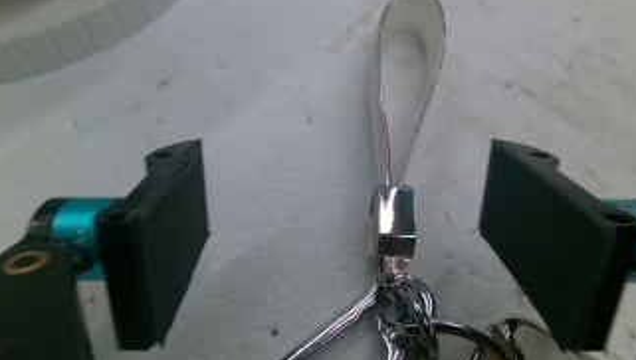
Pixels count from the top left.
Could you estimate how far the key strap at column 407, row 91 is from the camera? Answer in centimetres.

Somewhere near 14.0 cm.

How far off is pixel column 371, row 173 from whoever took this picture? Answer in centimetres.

Maybe 12.5 cm.

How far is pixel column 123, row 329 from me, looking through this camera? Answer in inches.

Looks like 2.6 in.

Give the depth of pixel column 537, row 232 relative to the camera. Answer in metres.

Its depth is about 0.079 m.

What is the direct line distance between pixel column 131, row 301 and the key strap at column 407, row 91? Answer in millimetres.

Around 106 mm.

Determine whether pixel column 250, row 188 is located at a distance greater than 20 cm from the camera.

No.

